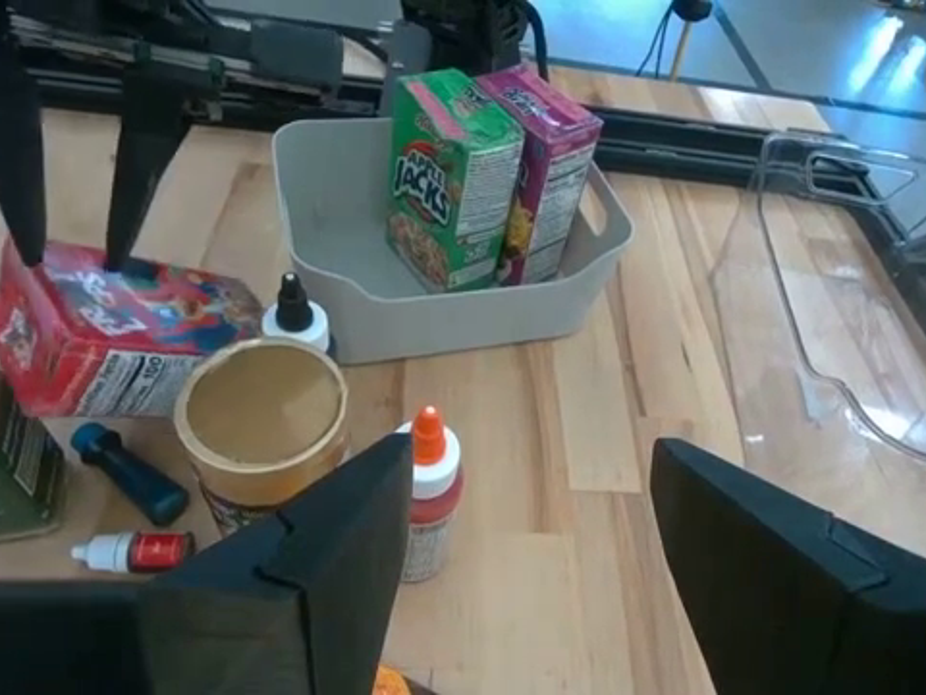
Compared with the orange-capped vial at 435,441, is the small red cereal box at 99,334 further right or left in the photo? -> left
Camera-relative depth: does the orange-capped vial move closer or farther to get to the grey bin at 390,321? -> farther
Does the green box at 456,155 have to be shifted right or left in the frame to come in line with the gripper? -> right
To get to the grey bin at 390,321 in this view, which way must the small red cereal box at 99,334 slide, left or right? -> right
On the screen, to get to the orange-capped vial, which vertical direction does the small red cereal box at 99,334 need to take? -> down
